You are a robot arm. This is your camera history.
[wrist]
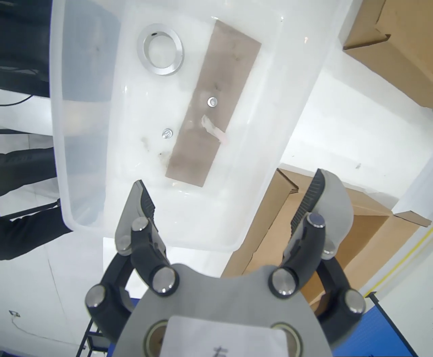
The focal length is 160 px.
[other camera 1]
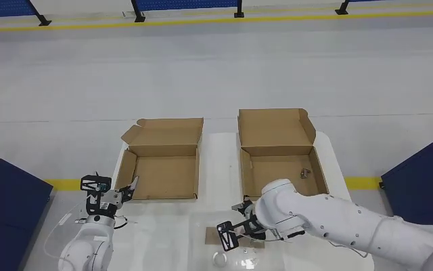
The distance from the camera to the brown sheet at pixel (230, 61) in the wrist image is 196 mm.
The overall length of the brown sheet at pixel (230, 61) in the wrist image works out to 216 mm.
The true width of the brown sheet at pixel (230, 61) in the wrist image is 59 mm.
